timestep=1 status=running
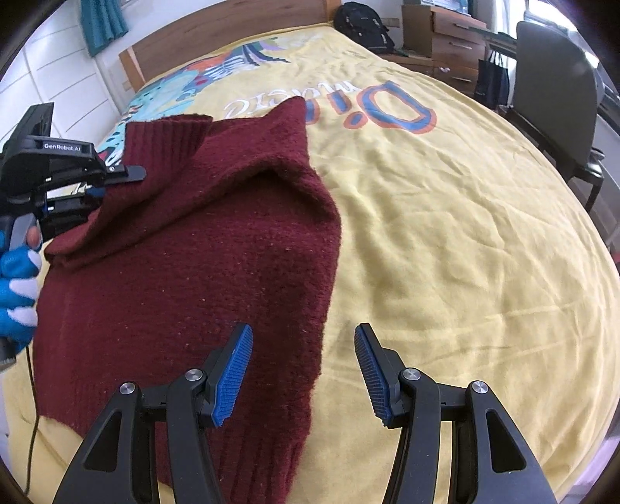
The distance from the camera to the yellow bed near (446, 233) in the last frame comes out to 171 mm.
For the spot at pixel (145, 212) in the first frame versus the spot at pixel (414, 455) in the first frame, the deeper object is the spot at pixel (145, 212) in the first frame.
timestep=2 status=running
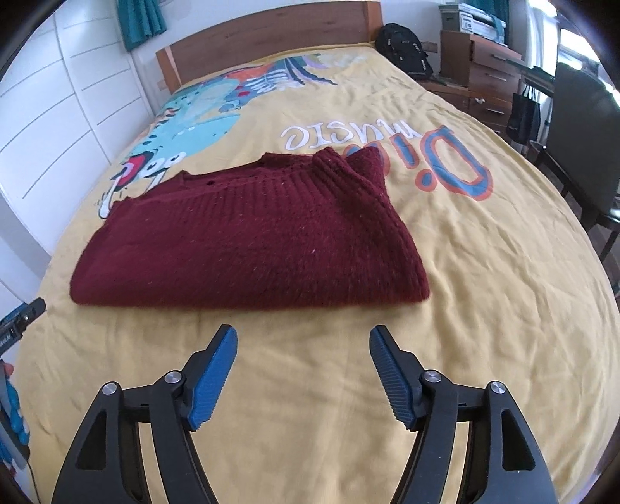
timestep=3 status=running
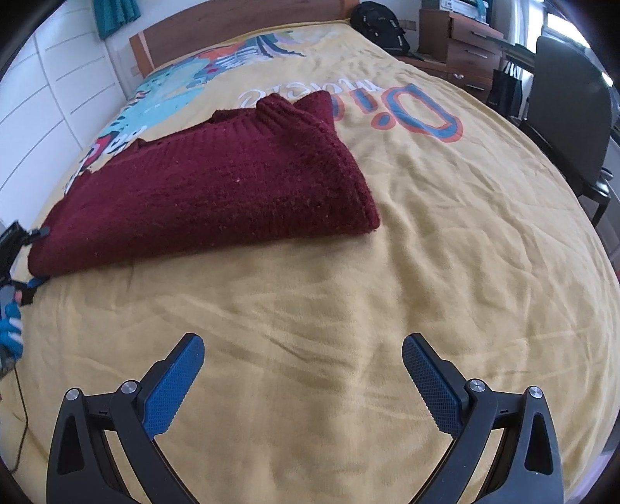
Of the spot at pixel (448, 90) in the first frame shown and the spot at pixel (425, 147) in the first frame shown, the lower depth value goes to the spot at pixel (425, 147) in the first frame shown.
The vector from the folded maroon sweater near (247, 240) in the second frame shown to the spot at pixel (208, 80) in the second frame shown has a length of 1476 mm.
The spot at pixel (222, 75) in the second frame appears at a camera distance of 1031 mm.
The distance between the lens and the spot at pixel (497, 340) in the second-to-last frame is 162 mm.
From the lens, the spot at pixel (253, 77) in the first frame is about 567 mm away.
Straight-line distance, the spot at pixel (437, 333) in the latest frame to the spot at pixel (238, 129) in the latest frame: 277 mm.
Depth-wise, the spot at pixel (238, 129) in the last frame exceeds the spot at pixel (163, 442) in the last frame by 128 mm.
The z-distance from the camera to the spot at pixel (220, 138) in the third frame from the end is 274 mm.
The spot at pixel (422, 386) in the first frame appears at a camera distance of 68 mm.
